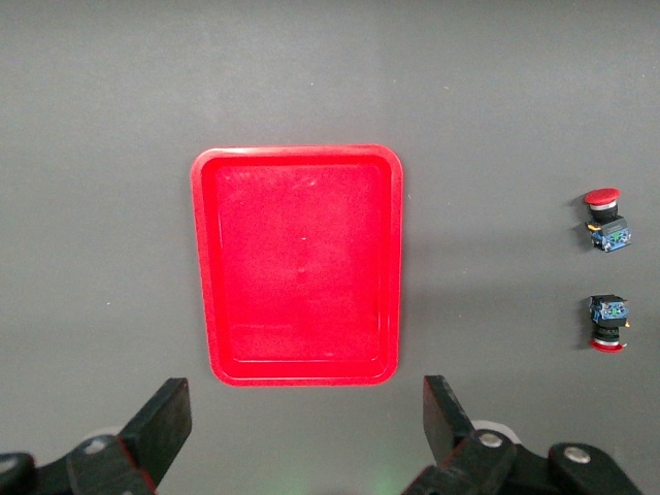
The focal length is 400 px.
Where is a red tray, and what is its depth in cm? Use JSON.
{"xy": [297, 277], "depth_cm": 56.1}
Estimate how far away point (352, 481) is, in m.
0.649
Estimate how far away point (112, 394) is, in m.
0.611
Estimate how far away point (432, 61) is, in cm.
49.0
